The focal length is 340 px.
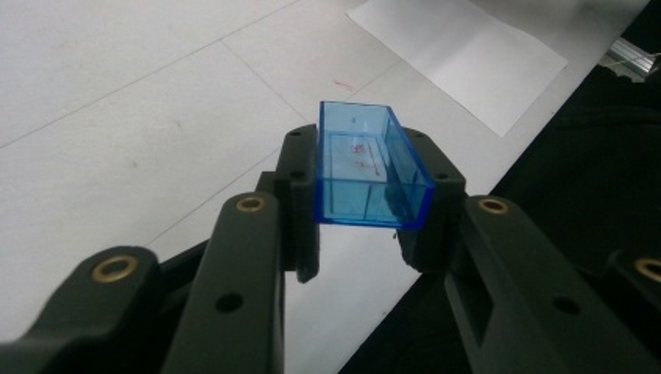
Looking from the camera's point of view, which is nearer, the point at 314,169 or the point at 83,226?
the point at 314,169

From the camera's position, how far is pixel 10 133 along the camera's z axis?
0.591 ft

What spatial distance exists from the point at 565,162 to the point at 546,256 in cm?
23.9

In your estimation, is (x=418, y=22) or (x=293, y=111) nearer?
(x=293, y=111)

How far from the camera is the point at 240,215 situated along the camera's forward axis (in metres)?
0.076

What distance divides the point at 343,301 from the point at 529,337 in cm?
12.6

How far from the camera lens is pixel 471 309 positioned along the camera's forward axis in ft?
0.252

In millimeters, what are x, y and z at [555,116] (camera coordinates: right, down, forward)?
(188, -60, 281)

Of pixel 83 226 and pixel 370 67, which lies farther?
pixel 370 67

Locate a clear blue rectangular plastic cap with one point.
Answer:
(371, 167)

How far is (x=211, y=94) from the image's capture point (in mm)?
212

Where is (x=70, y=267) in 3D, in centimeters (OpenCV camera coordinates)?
(-12.2, 3.8, 15.7)

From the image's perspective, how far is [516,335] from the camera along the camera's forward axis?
5.7 cm

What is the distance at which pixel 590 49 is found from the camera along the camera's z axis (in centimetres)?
29.6

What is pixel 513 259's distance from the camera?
64 mm

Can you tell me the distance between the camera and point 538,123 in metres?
0.248

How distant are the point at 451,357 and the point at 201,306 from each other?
159 mm

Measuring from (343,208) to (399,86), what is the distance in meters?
0.177
